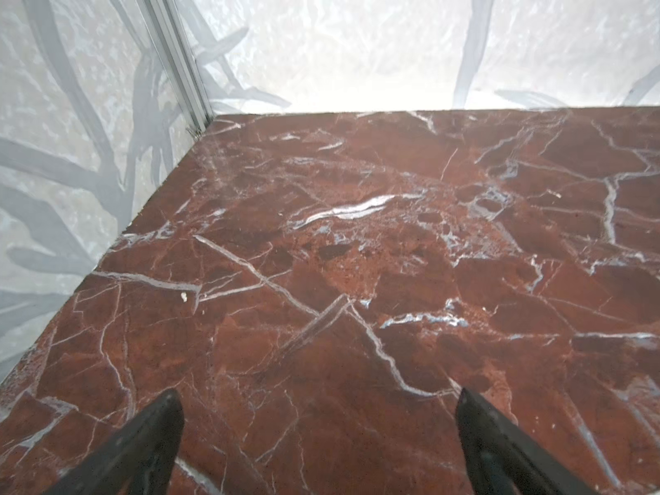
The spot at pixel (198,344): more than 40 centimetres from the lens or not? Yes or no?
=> no
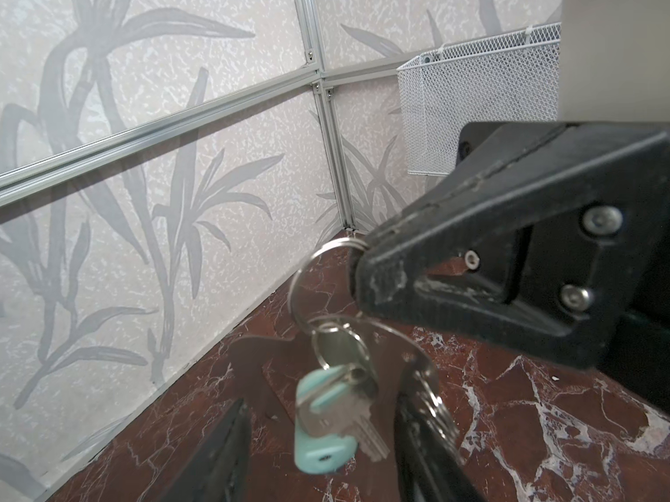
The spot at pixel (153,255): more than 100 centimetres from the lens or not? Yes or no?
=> no
